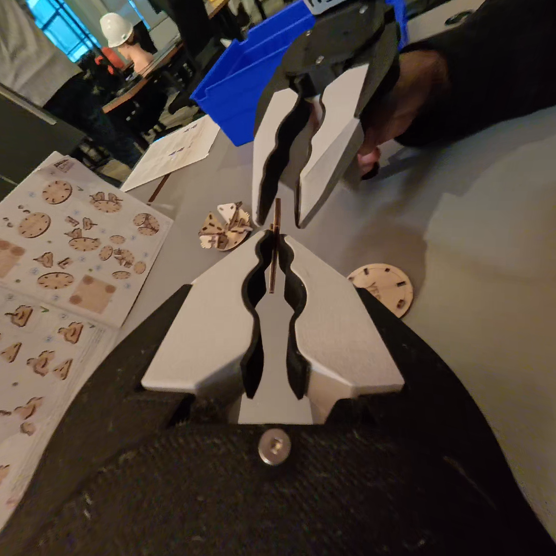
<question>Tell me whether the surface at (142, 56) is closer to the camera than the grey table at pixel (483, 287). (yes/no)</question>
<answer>No</answer>
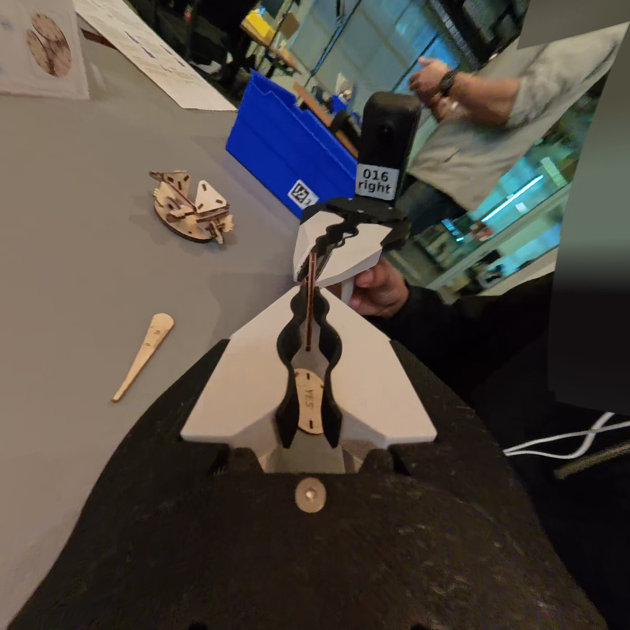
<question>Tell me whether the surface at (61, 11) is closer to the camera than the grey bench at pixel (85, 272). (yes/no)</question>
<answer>No</answer>
